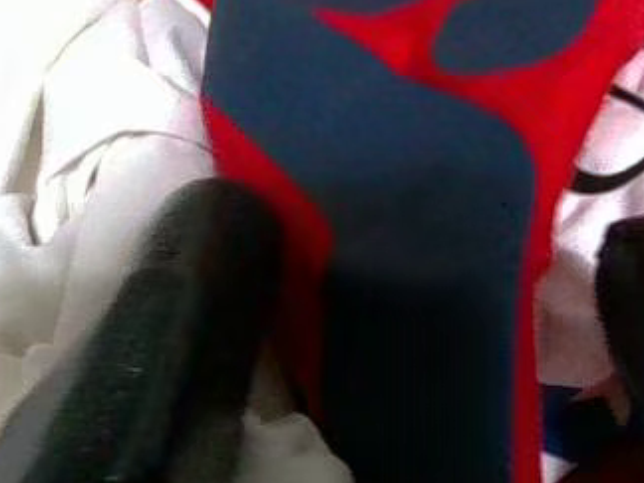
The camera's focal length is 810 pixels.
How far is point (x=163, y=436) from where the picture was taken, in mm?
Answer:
63 millimeters
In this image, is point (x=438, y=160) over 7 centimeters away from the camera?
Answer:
yep
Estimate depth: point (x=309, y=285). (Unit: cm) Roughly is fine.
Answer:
10 centimeters
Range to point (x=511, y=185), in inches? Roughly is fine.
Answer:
4 inches
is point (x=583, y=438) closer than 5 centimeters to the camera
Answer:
nope
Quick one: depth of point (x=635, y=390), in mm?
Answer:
88 millimeters
